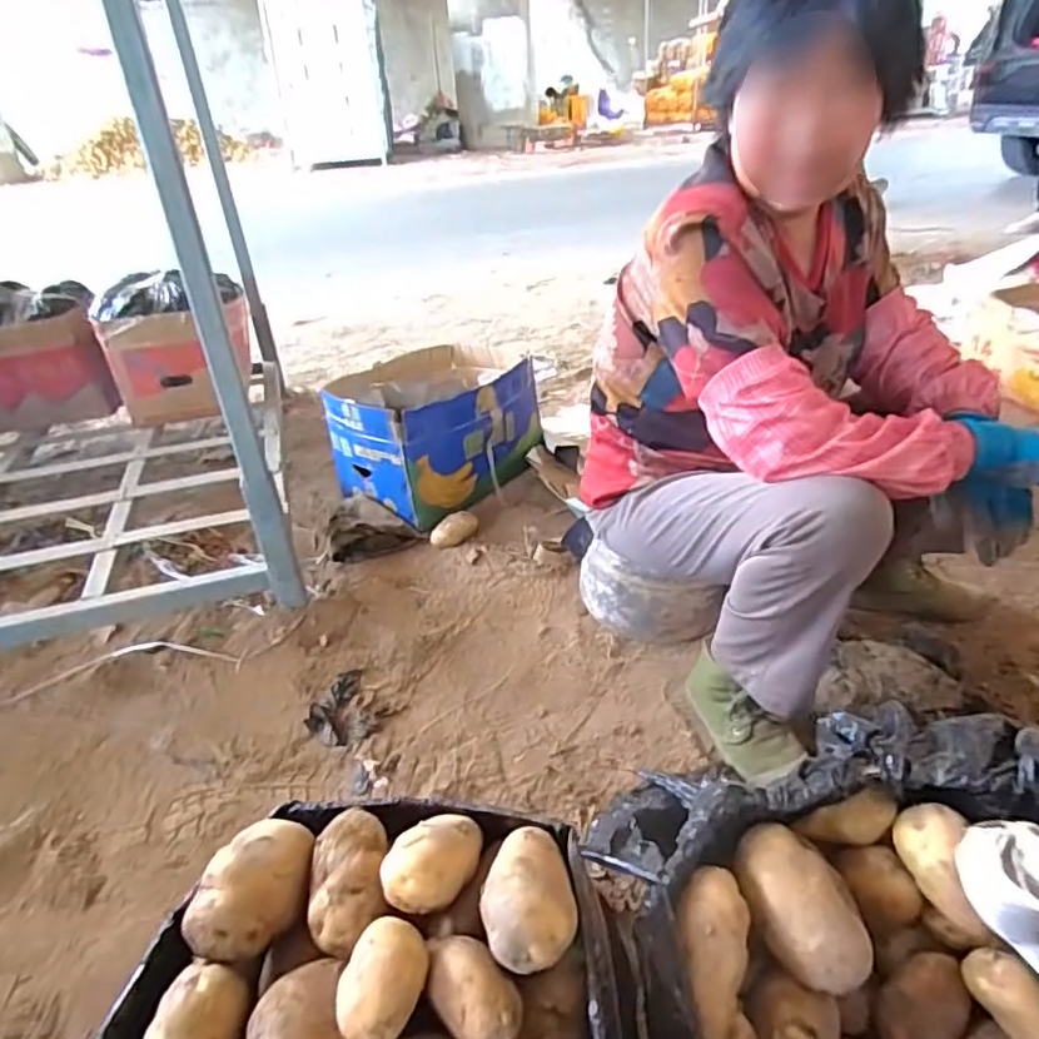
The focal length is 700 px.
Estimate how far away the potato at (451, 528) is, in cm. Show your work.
Edge pixels: (431, 545), (476, 516)
Physical span ≈ 11.4 cm
Span in the image = sqrt((476 - 431)^2 + (545 - 516)^2) = 54 px
Depth = focal length * physical span / span in the image = 700 * 11.4 / 54 = 147.8 cm
